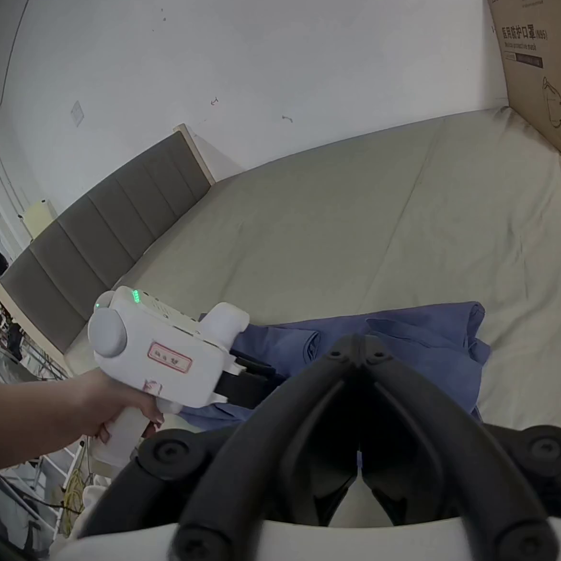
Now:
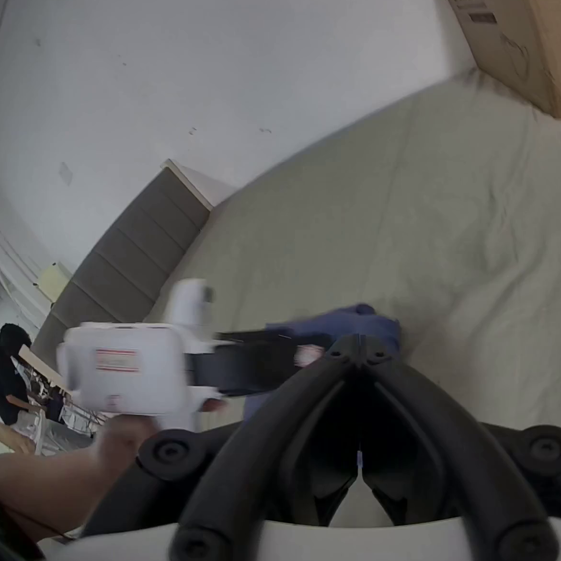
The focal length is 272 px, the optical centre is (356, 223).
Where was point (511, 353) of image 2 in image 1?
[511, 386]
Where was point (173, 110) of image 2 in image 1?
[200, 76]
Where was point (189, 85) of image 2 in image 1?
[223, 55]
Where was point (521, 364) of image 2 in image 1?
[520, 398]
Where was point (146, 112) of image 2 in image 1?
[173, 72]
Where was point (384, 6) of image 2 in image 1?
[434, 26]
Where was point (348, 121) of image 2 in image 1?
[371, 130]
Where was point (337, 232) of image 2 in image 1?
[345, 234]
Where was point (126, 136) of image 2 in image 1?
[147, 91]
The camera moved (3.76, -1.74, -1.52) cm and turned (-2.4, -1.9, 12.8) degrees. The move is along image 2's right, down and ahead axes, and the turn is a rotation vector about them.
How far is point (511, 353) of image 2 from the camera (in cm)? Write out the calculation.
Match in image 1: (511, 386)
Lens distortion: too large to triangulate
Depth by eye ≈ 23.6 cm
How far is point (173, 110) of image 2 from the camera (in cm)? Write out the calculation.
Match in image 1: (200, 76)
Lens distortion: too large to triangulate
Depth by eye ≈ 107.0 cm
